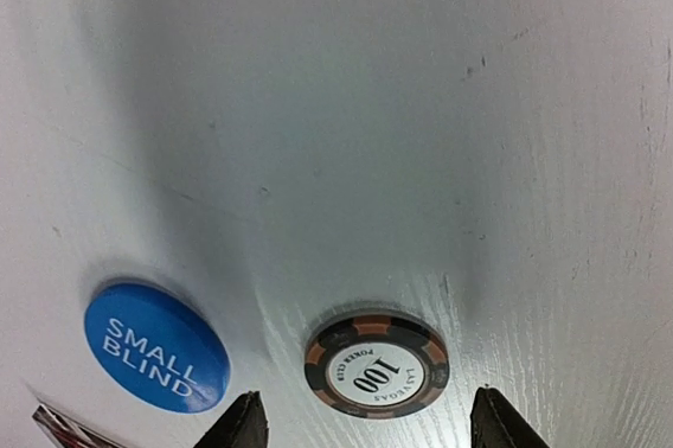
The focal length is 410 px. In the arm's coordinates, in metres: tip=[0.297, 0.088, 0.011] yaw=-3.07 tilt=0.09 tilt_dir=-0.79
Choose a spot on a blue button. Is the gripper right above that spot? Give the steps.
Blue button: at (147, 339)
Where the gripper would land: (369, 379)
Error right in the picture ~ -0.063 m
Error up in the picture ~ 0.011 m
Picture right, in the arm's axes = (cos(yaw), sin(yaw)) = (cos(-3.07), sin(-3.07)) = (-0.997, -0.072)
Picture up, in the arm's axes = (-sin(yaw), cos(yaw)) = (0.072, -0.997)
Move = error right * picture right + error up * picture up = -0.063 * (-0.997, -0.072) + 0.011 * (0.072, -0.997) = (0.064, -0.006) m
Goal = tip + move = (0.297, 0.088) + (0.064, -0.006) = (0.361, 0.082) m
Length of the move = sqrt(0.064**2 + (-0.006)**2) = 0.064 m
Lined up (within 0.02 m)? 0.064 >= 0.02, so no
